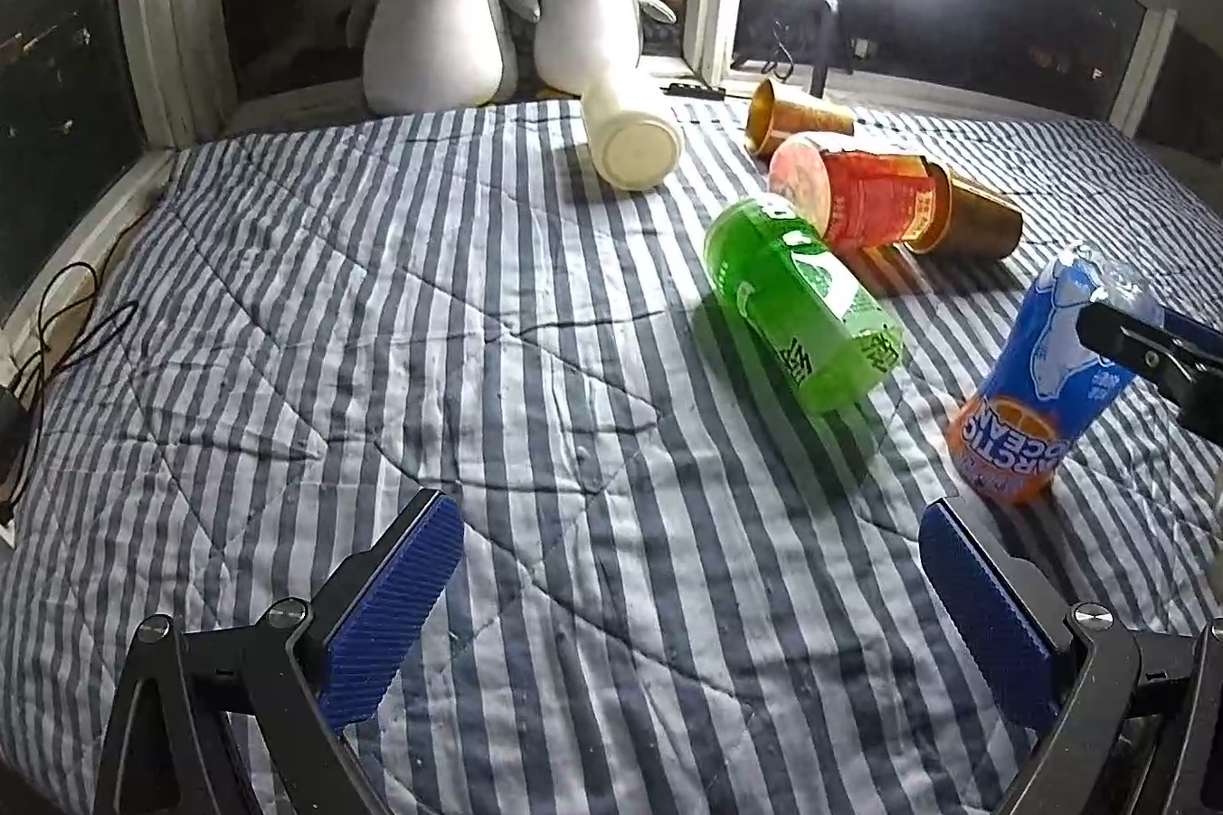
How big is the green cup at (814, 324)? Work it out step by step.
True size ≈ 12.7 cm
Endpoints: (719, 215), (871, 388)
Size in the image = √((871 − 719)² + (388 − 215)²) = 230 px
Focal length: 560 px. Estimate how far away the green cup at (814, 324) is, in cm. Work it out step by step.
Distance from the camera = focal length × true size / size in the image = 560 × 12.7 / 230 = 30.9 cm
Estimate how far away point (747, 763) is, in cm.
15.8
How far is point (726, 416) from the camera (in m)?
0.28
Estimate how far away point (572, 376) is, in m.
0.29
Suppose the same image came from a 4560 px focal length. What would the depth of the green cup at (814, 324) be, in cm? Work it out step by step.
Distance from the camera = focal length × true size / size in the image = 4560 × 12.7 / 230 = 251.8 cm
